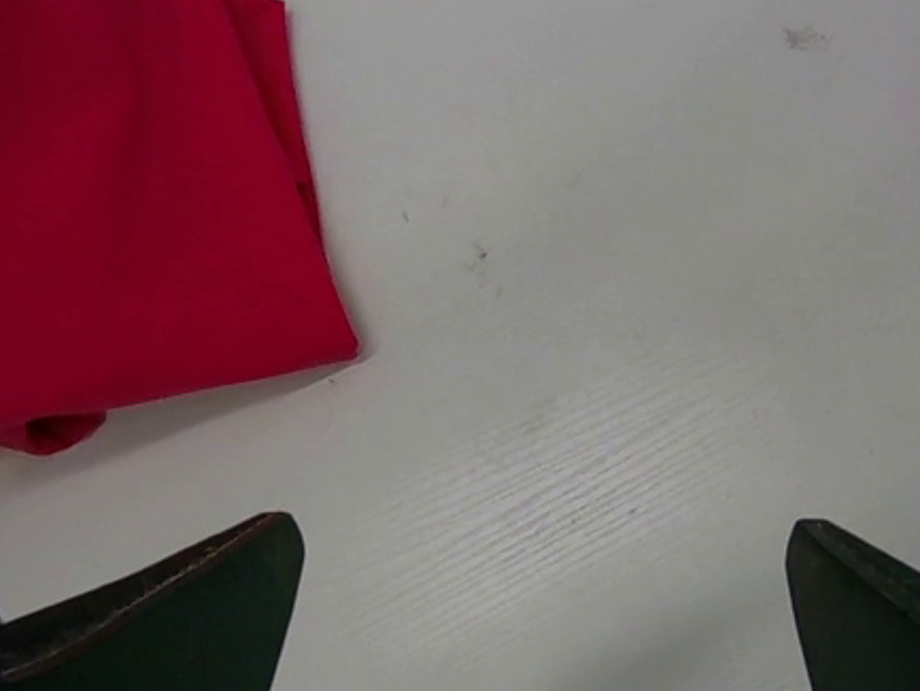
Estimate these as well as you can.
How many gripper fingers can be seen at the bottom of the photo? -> Two fingers
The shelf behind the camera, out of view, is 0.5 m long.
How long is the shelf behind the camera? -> 0.5 m
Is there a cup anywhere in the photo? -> No, there is no cup in the photo.
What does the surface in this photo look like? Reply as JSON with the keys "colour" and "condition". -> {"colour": "white or light grey", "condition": "marked with a few small dark smudges"}
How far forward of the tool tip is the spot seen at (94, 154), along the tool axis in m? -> 0.227 metres
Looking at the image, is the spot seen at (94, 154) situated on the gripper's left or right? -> left
